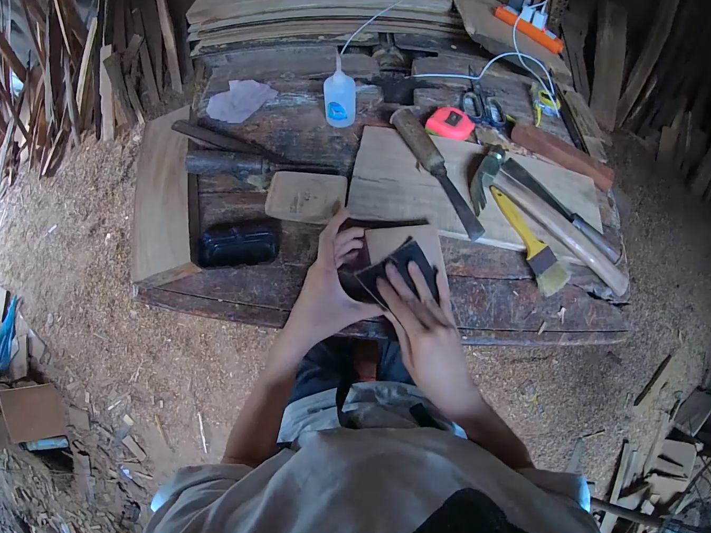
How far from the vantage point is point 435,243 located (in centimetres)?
39.1

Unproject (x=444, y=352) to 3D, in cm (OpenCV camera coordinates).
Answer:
(9.2, 8.9, 31.7)

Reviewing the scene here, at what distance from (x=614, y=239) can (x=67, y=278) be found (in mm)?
2174

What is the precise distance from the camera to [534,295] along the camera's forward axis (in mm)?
412

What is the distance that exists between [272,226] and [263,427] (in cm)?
27.7

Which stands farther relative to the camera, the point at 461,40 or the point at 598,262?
the point at 461,40

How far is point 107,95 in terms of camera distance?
1.347 metres

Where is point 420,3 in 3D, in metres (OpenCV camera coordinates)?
(0.193, -0.713, 0.651)

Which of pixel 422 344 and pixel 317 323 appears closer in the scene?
pixel 422 344

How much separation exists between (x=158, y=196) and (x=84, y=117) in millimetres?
2054

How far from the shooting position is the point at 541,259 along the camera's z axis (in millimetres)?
399

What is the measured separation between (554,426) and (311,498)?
4.755ft

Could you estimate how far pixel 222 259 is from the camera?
16.08 inches

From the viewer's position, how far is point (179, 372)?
1.178 meters

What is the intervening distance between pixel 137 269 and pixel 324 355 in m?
0.420

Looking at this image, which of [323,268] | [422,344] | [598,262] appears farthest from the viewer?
[598,262]

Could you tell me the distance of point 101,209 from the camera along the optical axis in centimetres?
134.9

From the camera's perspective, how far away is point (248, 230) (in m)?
0.426

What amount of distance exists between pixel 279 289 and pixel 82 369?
1.507 meters

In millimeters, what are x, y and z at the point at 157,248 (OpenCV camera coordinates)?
(-265, -22, 377)

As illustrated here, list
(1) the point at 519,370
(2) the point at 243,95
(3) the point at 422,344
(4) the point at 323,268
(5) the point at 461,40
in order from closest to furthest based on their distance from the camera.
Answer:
(3) the point at 422,344 → (4) the point at 323,268 → (2) the point at 243,95 → (5) the point at 461,40 → (1) the point at 519,370

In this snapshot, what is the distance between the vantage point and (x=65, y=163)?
145.6 cm

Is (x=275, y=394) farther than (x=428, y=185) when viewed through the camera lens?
No
